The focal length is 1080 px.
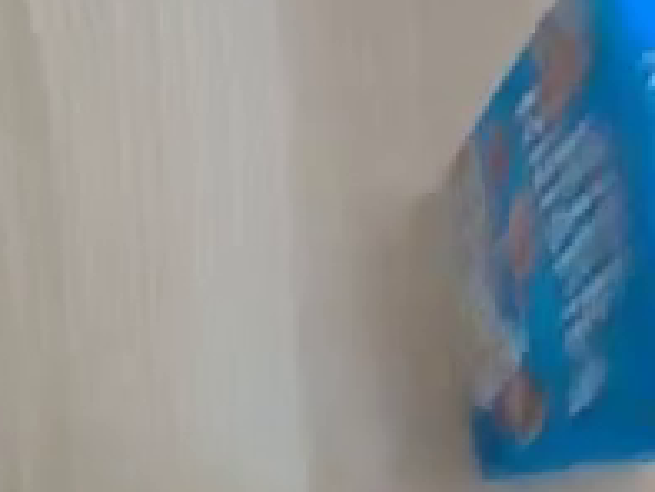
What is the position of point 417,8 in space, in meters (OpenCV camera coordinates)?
(0.024, -0.058, 0.277)

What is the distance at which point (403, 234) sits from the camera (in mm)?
263

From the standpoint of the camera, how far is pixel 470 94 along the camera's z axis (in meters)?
0.27

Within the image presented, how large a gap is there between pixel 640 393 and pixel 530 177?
0.05 metres

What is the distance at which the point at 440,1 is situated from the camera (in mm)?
279

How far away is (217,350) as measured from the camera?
250 mm

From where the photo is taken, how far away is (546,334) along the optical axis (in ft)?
0.64

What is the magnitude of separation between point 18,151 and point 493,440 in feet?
0.40

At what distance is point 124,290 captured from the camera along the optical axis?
0.25 metres

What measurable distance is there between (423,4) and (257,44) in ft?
0.14

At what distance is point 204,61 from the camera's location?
267 millimetres

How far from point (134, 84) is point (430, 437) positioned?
0.345 feet

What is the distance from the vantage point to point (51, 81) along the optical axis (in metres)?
0.26

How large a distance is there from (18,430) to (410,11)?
13.5cm

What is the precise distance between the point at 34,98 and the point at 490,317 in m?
0.11

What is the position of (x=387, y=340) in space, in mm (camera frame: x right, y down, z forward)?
(15, 23, 256)

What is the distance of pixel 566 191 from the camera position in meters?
0.18

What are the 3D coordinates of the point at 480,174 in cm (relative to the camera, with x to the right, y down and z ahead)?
(3.2, -1.5, 22.4)
